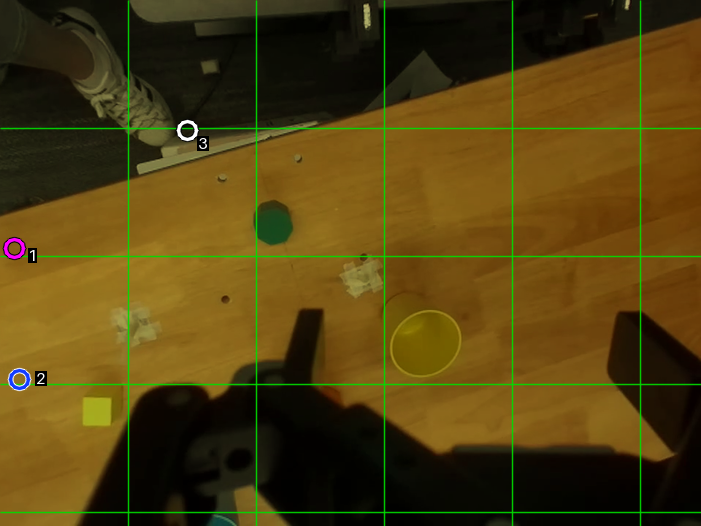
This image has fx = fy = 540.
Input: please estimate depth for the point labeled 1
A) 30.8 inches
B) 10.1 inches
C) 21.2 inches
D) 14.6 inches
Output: C) 21.2 inches
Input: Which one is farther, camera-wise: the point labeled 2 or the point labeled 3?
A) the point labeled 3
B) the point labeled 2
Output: A) the point labeled 3
